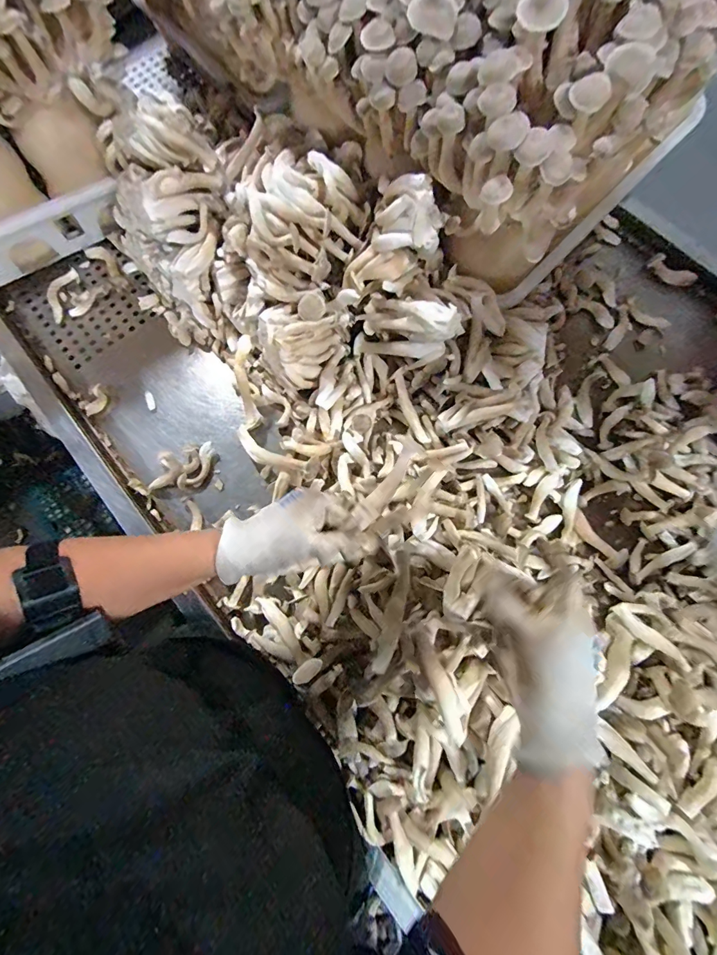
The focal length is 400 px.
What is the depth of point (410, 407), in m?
0.535
